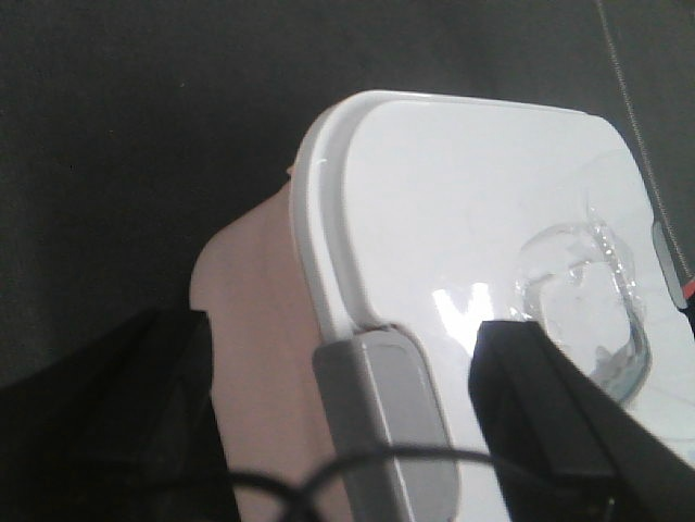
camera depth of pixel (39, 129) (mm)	261
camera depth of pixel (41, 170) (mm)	257
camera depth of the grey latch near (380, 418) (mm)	156
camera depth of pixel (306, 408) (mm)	200
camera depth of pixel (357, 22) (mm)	443
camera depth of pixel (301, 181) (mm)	172
